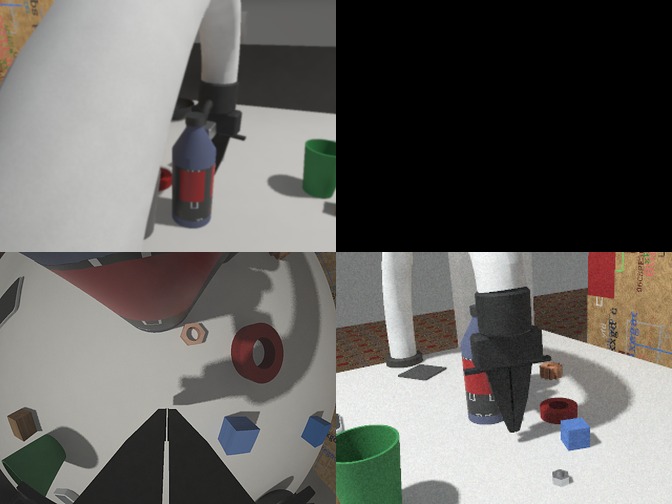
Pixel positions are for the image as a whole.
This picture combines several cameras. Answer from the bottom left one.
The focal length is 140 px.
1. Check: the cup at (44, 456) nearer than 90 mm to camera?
nope
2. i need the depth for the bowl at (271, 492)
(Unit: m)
It's about 0.186 m away.
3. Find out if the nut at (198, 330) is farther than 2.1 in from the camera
yep
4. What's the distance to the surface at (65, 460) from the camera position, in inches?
Looks like 6.2 in.
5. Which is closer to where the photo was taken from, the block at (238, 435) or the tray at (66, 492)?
The nearer one is the block.
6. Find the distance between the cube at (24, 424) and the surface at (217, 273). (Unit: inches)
Somewhere around 13.2 in.
